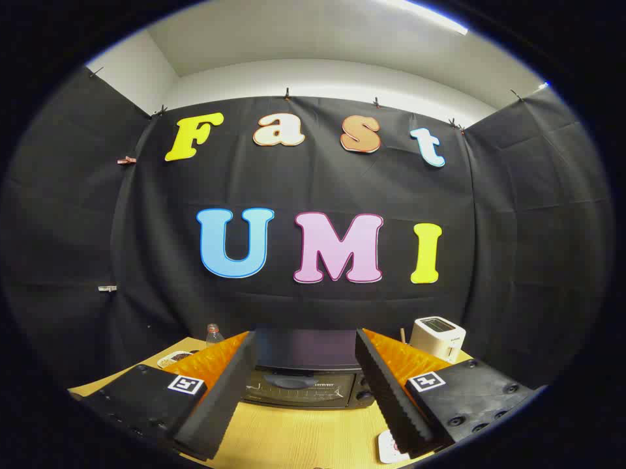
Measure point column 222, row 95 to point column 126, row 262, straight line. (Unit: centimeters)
122.1 centimeters
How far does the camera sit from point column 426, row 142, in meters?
0.963 meters
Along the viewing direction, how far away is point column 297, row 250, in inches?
32.5 inches
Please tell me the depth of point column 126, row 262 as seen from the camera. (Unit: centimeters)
74.0 centimeters
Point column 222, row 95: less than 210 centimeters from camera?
Yes
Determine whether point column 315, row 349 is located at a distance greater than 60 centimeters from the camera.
No
